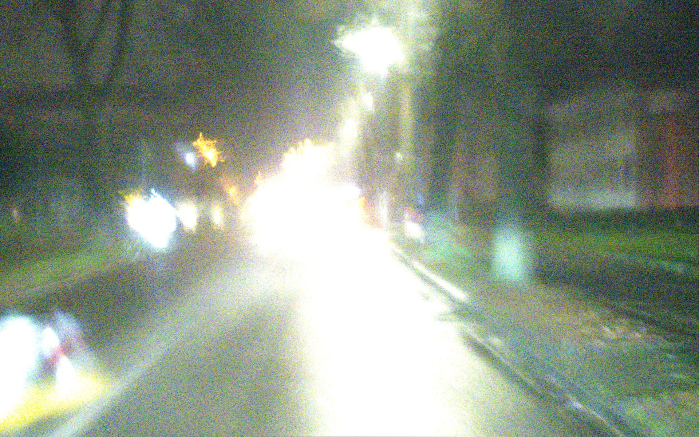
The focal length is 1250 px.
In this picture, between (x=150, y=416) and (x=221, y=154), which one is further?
(x=221, y=154)

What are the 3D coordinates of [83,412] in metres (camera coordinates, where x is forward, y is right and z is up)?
(9.06, -1.91, -1.43)

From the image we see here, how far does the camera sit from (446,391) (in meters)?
9.73

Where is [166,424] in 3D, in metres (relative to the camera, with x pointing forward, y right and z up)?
(8.04, -1.16, -1.34)

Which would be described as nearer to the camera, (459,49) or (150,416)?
(150,416)

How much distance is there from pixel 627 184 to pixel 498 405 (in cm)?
5692

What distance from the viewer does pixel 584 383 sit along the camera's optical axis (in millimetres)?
9691

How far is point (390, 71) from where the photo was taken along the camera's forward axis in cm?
4024

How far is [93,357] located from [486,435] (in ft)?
10.4

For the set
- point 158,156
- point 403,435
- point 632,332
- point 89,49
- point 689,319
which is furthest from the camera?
point 158,156

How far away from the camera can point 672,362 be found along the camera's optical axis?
33.4 ft

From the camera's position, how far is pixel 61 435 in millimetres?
7460

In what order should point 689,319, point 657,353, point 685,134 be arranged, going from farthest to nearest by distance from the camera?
point 685,134
point 689,319
point 657,353

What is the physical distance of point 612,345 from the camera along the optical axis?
1125 centimetres

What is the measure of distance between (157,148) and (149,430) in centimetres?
3302

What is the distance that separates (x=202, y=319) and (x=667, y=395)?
7.41 meters

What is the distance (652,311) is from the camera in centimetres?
1422

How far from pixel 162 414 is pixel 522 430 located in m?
2.46

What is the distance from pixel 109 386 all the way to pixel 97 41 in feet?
75.9

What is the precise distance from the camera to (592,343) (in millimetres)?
11463

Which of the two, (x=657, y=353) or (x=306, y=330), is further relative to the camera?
(x=306, y=330)

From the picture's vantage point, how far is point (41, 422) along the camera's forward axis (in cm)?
727

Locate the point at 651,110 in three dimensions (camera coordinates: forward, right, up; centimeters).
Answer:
(5989, 1463, 492)
